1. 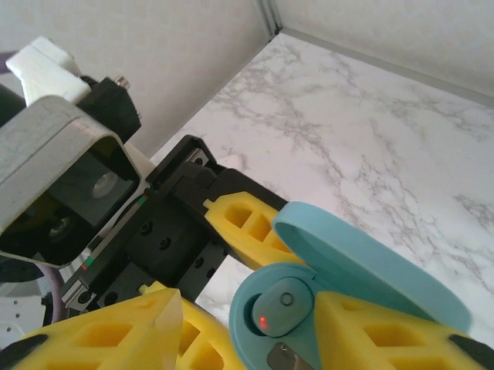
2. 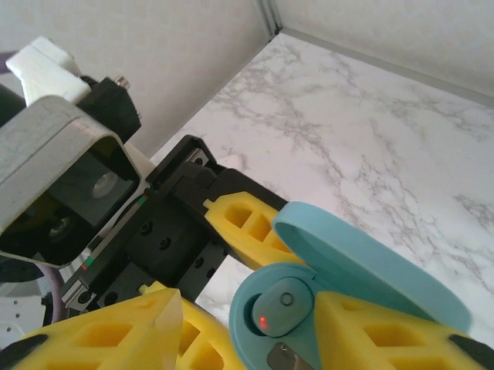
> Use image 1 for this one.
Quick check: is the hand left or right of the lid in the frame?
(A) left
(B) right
A
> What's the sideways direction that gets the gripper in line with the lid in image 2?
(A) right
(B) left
A
